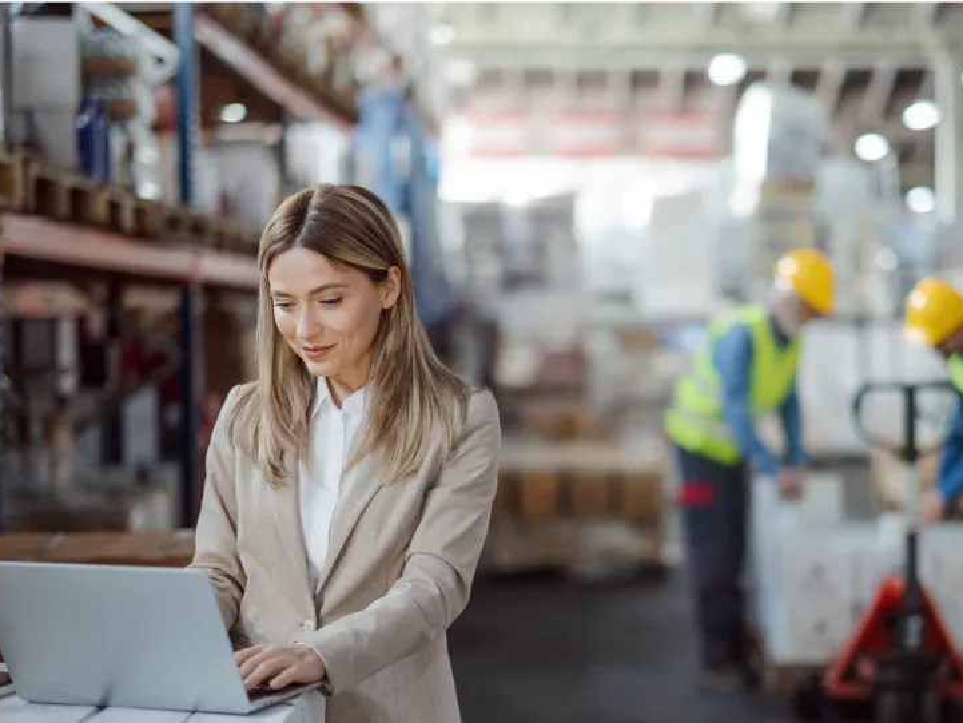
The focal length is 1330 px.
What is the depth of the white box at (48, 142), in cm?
443.4
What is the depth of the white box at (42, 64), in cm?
442.2
